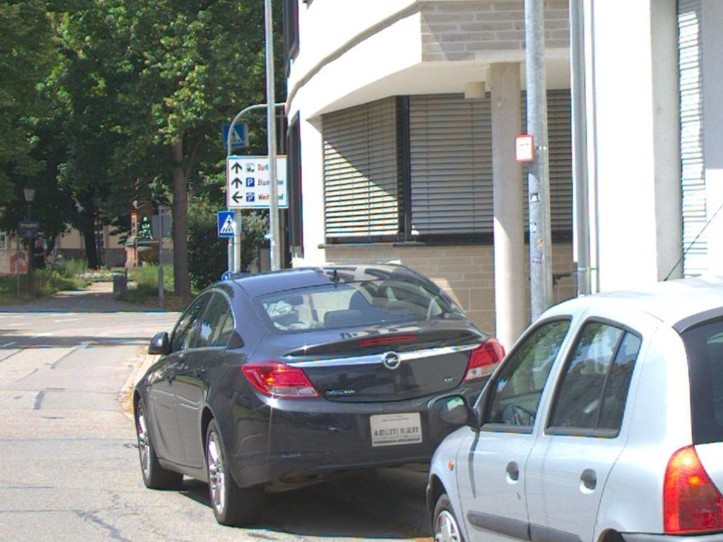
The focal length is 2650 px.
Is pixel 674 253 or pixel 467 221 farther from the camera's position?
pixel 467 221

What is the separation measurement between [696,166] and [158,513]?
474 centimetres

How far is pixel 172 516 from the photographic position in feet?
55.2

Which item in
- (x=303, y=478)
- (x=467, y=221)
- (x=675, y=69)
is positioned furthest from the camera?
(x=467, y=221)

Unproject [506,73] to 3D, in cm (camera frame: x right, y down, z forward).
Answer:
(149, -202, 2731)

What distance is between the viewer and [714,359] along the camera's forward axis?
8979 millimetres

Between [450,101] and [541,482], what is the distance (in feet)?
72.1

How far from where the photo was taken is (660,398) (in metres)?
9.36

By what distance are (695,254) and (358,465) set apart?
471 cm

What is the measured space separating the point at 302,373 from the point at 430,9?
1163 cm

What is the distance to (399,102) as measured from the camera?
107 ft

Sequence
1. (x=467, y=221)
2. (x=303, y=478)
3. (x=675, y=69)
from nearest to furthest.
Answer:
(x=303, y=478), (x=675, y=69), (x=467, y=221)

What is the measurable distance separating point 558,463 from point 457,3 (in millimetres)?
16018

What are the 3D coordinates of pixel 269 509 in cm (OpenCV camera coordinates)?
(-54, 139, 1558)

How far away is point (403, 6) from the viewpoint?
28.4 metres

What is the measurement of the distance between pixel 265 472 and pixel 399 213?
1863 centimetres

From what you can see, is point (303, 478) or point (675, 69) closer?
point (303, 478)

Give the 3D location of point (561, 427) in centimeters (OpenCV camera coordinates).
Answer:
(76, 60, 1011)

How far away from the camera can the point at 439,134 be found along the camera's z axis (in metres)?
32.0

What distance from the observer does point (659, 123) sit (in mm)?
19179

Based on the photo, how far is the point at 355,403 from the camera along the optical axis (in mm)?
15037

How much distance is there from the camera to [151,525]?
1615 centimetres
